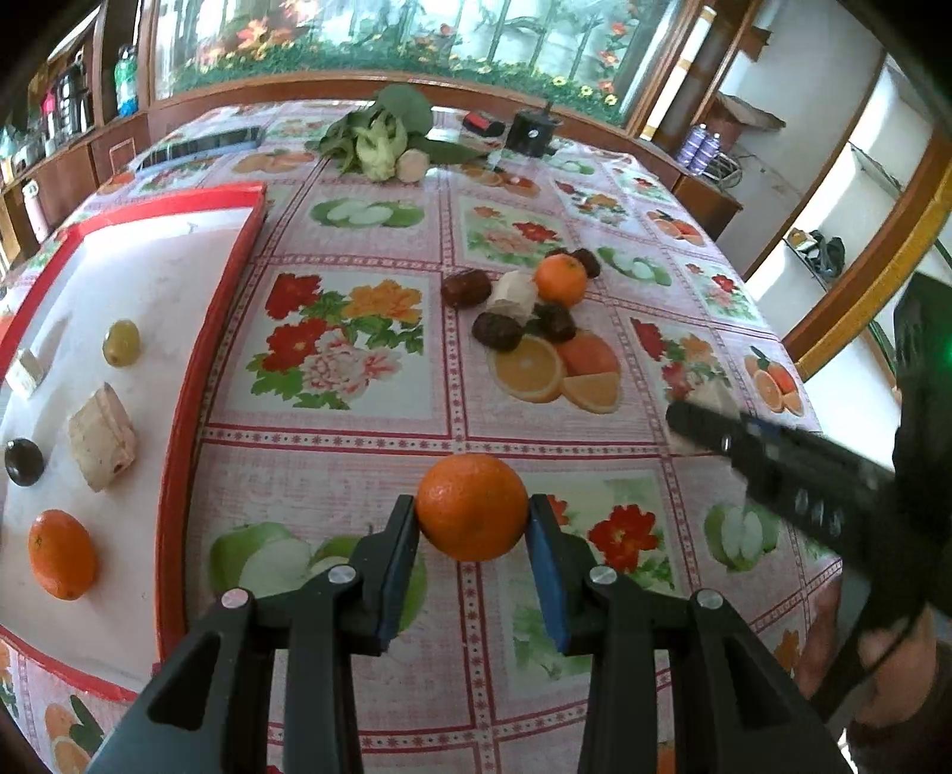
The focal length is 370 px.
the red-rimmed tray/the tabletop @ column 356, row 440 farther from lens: the tabletop
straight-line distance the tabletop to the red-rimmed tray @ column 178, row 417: 3 inches
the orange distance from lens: 4 inches
